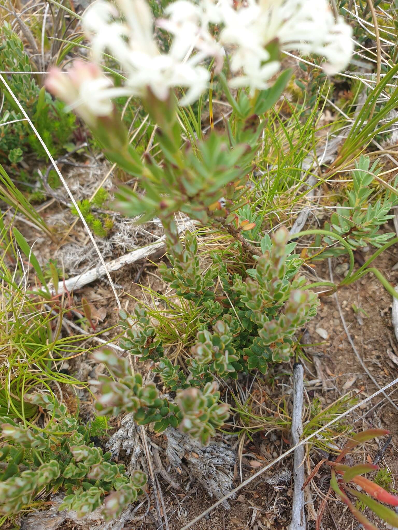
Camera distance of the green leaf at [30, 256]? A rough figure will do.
~259 millimeters
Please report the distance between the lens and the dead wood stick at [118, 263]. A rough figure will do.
~273 millimeters
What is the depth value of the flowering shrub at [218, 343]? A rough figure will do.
~187 millimeters
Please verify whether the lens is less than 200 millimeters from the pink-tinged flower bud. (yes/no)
Yes
